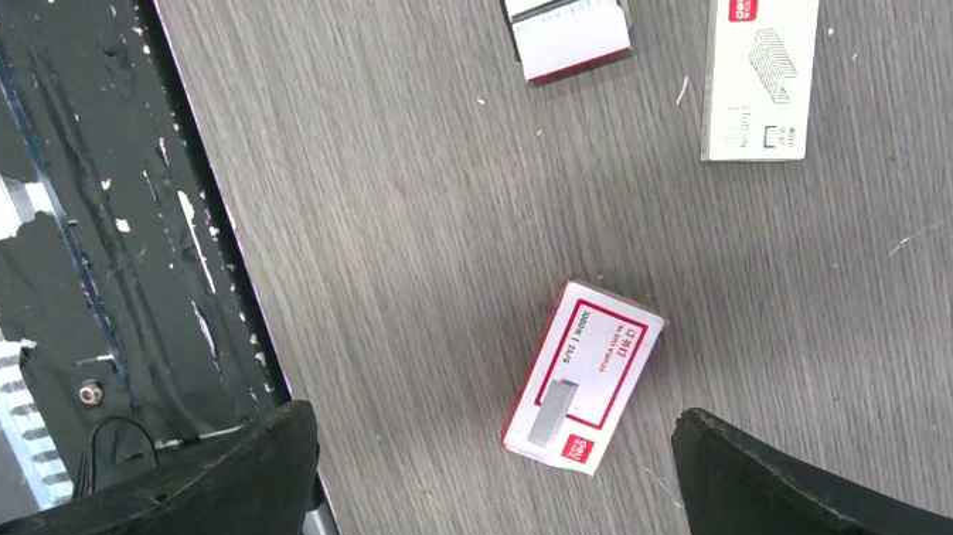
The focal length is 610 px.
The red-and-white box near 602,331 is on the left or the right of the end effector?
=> right
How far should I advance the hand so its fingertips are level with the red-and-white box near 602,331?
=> 6.1 centimeters
